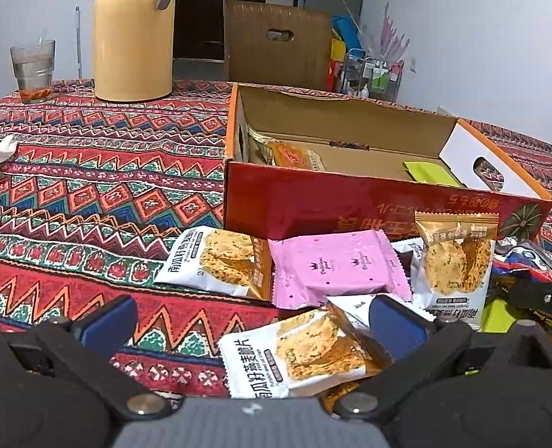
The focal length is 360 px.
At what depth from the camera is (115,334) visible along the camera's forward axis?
0.115 metres

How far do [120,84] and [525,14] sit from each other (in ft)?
4.294

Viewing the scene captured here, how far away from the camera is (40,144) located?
38.7 centimetres

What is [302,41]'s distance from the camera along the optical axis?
114.3 centimetres

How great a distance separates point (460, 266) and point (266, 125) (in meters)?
0.318

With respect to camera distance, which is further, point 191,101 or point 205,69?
point 205,69

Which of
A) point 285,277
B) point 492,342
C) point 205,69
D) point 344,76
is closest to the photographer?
point 492,342

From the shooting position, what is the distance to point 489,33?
44.72 inches

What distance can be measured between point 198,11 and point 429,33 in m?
3.527

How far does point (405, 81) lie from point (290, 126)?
1784 mm

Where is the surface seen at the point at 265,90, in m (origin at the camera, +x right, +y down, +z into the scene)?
(-0.012, -0.167, 0.435)

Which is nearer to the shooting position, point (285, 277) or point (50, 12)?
point (285, 277)

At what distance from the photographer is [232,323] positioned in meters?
0.222

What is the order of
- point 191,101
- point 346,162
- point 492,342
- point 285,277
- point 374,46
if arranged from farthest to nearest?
point 374,46
point 191,101
point 346,162
point 285,277
point 492,342

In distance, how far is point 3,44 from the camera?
2.089 m

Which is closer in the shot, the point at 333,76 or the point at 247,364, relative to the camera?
the point at 247,364

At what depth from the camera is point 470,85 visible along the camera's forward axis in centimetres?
131.7

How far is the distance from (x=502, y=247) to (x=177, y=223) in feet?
0.869

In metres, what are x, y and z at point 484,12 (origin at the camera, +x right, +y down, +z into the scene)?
(0.882, -0.854, 1.136)

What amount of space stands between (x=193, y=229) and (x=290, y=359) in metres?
0.133

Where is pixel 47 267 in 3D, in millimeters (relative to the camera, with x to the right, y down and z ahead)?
(-167, 34, 229)

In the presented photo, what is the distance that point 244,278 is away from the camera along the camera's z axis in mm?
238

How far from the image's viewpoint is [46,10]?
2.021m
